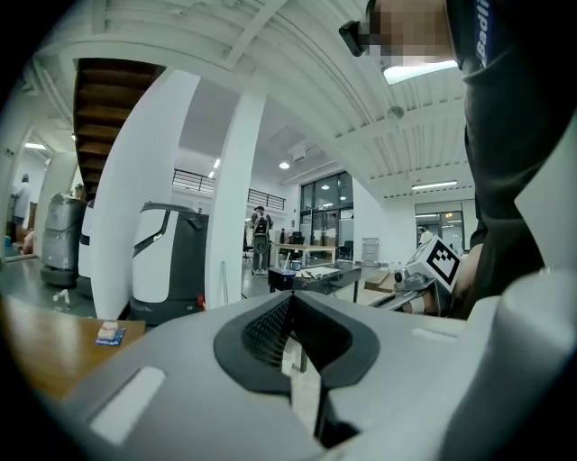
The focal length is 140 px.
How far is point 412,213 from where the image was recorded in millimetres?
3906

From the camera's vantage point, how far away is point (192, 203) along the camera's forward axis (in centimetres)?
517.7

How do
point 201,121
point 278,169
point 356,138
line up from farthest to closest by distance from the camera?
point 278,169, point 201,121, point 356,138

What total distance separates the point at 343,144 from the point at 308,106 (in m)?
0.856

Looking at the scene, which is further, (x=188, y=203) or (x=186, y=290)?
(x=188, y=203)

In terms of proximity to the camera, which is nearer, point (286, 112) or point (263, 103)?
point (263, 103)

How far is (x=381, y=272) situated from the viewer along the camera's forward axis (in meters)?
4.001

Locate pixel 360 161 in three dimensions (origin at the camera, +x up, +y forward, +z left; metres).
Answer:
(1.413, 2.621, -1.526)

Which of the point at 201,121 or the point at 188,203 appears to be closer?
the point at 201,121

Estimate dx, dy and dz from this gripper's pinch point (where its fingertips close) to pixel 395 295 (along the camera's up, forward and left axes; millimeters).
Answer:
(-62, 67, -165)

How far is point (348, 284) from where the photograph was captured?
127.4 cm

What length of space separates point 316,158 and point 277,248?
205.55 inches

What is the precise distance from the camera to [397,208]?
14.192ft

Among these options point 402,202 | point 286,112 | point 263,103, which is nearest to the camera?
point 263,103

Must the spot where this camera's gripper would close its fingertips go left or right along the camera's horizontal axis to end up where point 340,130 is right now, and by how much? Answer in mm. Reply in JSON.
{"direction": "right", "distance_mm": 791}

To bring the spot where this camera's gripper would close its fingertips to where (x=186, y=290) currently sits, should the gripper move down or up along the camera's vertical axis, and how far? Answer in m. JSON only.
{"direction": "down", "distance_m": 0.484}

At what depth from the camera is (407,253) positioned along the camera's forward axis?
387.5 centimetres

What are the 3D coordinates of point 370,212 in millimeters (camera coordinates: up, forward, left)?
(534, 5074, -3253)

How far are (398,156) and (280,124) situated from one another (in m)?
3.902

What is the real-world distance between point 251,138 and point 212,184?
20.279ft

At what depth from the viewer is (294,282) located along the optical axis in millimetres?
971

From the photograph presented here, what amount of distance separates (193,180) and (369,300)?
7679 millimetres

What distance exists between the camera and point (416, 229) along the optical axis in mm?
3762

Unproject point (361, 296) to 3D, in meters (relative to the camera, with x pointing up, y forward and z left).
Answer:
(-1.524, 2.526, -1.536)

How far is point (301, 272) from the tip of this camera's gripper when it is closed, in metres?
1.088

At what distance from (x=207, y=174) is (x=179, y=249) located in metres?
6.228

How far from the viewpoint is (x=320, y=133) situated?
5.592 ft
